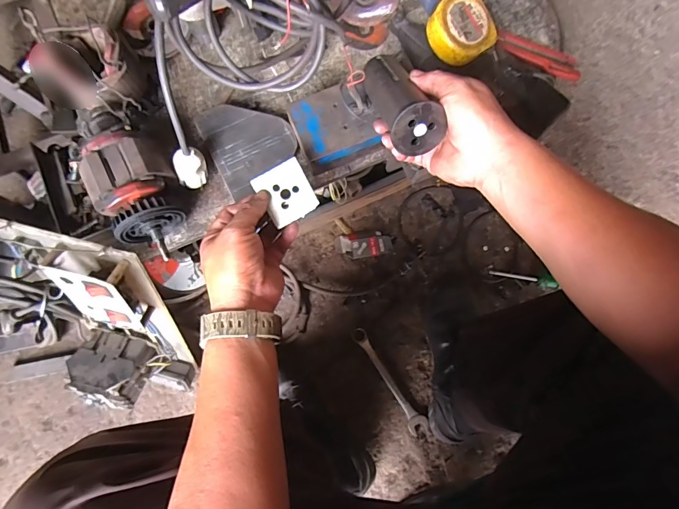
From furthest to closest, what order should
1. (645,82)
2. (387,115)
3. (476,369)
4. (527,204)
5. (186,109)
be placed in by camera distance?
(645,82) > (476,369) > (186,109) > (387,115) > (527,204)

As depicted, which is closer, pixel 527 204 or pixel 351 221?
pixel 527 204

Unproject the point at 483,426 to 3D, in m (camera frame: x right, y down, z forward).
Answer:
(0.209, 0.248, 0.587)

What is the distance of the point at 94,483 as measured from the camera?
0.976ft

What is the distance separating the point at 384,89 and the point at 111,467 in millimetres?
416

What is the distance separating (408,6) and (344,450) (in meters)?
0.656

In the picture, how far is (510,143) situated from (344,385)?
54.6 cm

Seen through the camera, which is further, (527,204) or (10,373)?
(10,373)

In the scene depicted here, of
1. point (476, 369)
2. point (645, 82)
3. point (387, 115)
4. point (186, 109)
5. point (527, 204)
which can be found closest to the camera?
point (527, 204)

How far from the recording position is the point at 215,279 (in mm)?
377

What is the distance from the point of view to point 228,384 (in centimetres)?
33.6

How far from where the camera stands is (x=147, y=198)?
17.35 inches

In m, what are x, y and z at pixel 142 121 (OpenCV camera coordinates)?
(-0.259, -0.174, 0.533)

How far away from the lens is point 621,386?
43.7 cm

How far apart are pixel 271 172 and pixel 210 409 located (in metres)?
0.241

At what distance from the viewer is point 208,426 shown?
0.322 meters

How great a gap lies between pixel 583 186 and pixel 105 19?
1.994ft

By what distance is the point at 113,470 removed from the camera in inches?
12.31

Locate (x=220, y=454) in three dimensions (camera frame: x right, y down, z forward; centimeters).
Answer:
(-9.1, 15.3, 30.9)

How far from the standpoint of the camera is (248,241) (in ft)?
1.268

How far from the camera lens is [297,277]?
80.2 cm

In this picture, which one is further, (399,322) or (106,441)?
(399,322)

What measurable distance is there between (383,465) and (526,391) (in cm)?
33.5
